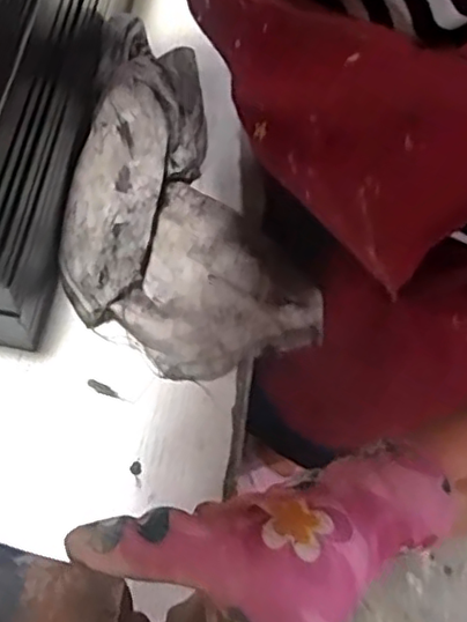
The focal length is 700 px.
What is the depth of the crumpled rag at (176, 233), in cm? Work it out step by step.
Opposite edges: (112, 16), (286, 350)
Actual span ≈ 24.4 cm
Span in pixels = √((286 - 112)² + (350 - 16)²) = 377 px
Depth = focal length · actual span / span in pixels = 700 · 24.4 / 377 = 45.3 cm
